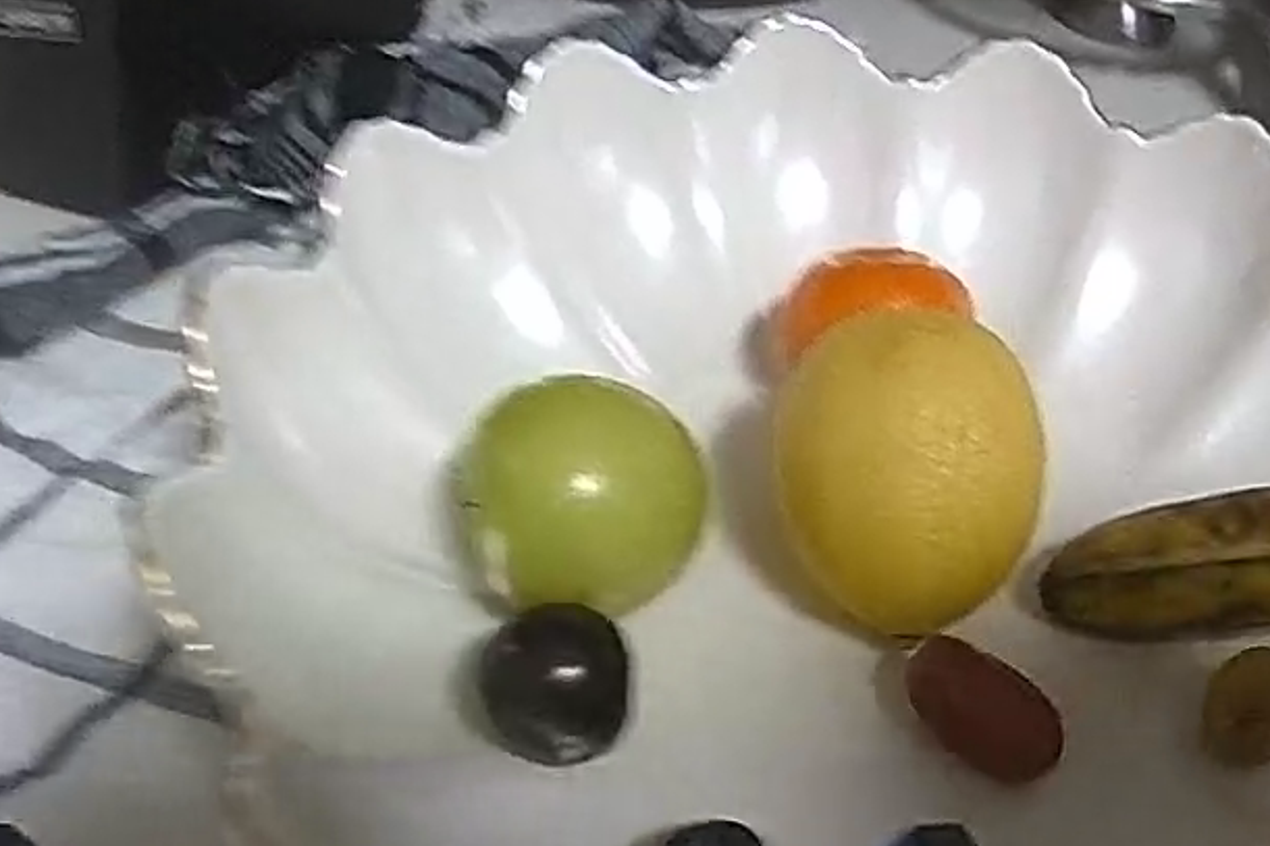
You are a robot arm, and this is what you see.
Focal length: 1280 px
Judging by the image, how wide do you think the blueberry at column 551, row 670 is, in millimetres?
27

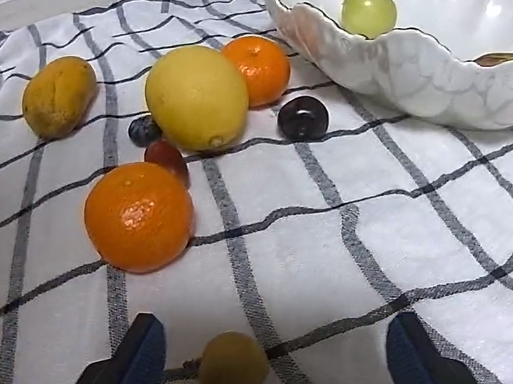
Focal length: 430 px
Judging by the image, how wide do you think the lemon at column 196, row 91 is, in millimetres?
54

